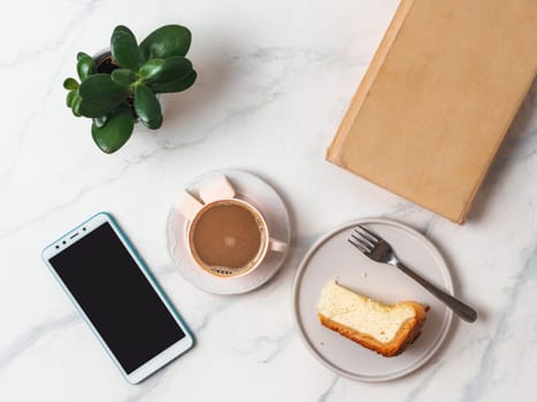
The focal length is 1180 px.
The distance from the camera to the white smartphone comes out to one hundred thirteen centimetres.
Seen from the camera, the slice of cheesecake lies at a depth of one hundred nine centimetres.
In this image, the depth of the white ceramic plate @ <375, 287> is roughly one hundred eleven centimetres.
